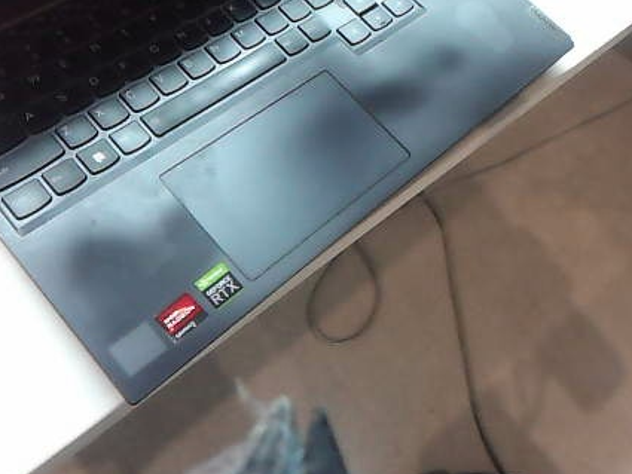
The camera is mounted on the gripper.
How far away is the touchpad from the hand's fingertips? ~27.9 centimetres
